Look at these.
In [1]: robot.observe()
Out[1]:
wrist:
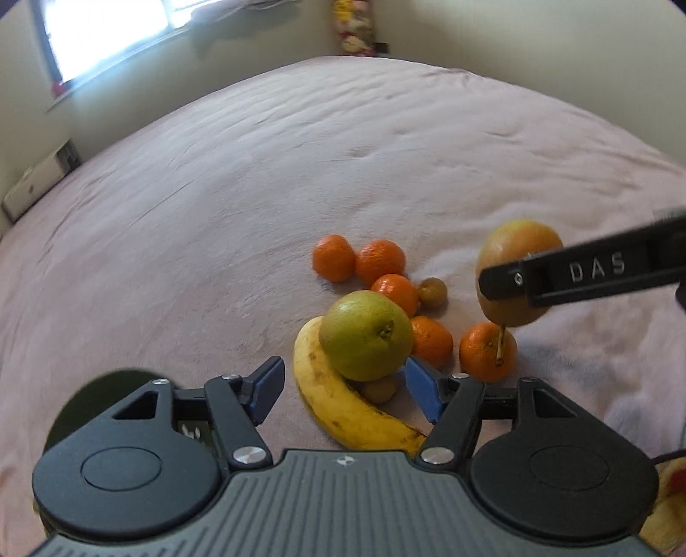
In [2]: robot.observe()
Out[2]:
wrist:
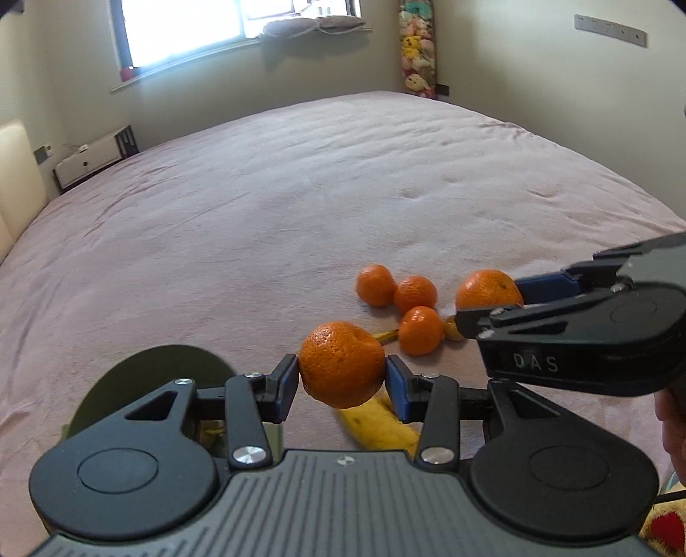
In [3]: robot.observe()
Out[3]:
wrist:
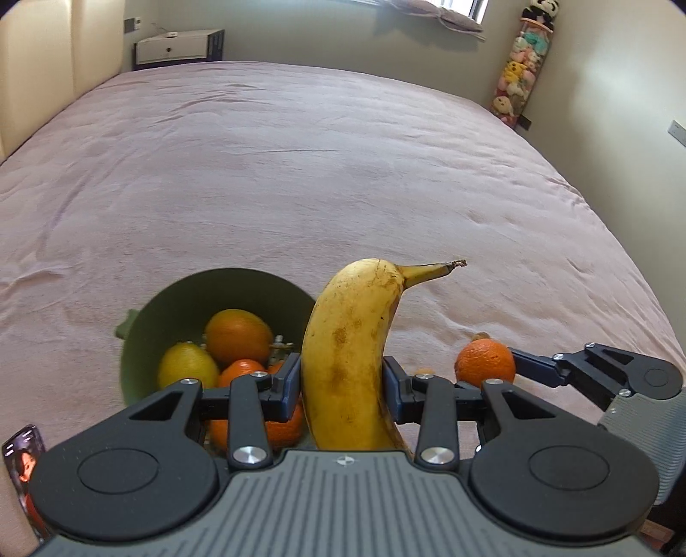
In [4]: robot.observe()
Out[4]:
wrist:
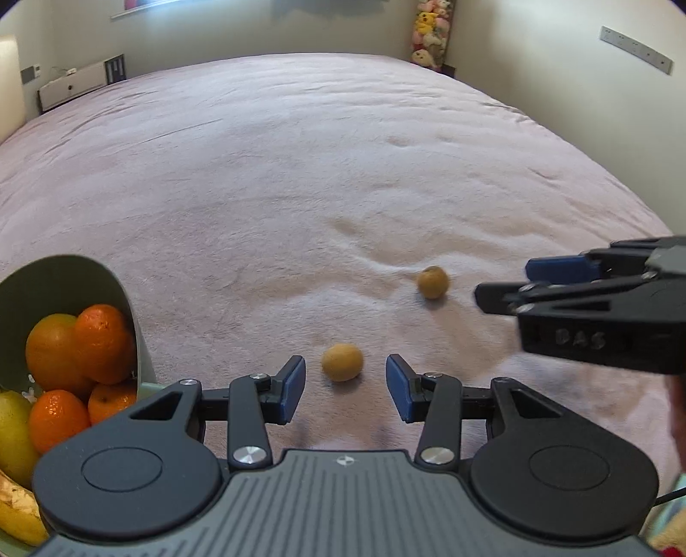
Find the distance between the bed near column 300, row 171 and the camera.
37.6 cm.
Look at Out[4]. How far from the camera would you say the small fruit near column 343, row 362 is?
19.3 cm.
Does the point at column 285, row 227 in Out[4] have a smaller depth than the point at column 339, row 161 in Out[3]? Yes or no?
Yes.
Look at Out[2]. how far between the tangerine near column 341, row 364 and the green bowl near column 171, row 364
19.3 cm.
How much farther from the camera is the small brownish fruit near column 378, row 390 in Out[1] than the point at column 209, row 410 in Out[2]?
13.3 cm.
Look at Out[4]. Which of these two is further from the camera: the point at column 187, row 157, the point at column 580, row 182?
The point at column 580, row 182.
